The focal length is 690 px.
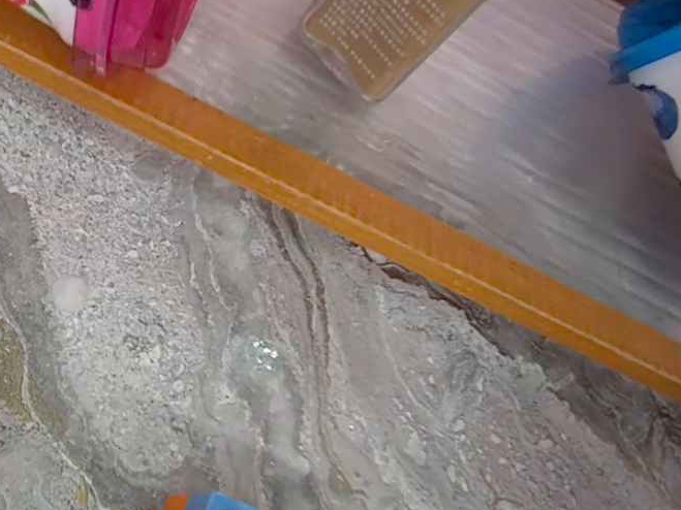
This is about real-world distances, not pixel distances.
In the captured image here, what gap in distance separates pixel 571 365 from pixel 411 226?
9.7 cm

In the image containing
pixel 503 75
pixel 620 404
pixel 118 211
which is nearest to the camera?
pixel 118 211

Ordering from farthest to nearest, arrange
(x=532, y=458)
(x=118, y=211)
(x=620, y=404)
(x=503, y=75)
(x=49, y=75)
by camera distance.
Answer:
1. (x=503, y=75)
2. (x=620, y=404)
3. (x=532, y=458)
4. (x=118, y=211)
5. (x=49, y=75)

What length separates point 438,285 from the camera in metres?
0.295

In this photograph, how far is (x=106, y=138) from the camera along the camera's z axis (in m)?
0.240

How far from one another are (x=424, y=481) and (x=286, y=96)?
5.65 inches

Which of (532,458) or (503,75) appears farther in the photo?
(503,75)

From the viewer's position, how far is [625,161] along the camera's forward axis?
35.7 cm

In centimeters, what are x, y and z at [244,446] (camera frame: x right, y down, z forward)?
(-3.2, 6.0, 23.1)

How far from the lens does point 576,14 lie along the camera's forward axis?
1.222ft

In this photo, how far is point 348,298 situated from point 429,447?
0.057 m

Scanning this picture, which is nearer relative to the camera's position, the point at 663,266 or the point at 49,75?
the point at 49,75

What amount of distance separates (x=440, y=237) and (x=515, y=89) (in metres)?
0.102

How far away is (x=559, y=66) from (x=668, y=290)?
0.331 ft

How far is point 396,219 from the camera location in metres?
0.263

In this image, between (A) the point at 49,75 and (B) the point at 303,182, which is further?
(B) the point at 303,182

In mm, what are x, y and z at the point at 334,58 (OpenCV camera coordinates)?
(-6, -67, 274)

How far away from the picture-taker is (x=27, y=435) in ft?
0.634

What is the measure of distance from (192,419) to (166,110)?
0.096 meters

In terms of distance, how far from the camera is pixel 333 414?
0.828 ft

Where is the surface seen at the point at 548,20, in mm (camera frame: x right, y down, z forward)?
(84, -97, 365)

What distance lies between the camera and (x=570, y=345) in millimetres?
291

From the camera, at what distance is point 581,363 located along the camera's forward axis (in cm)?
32.0
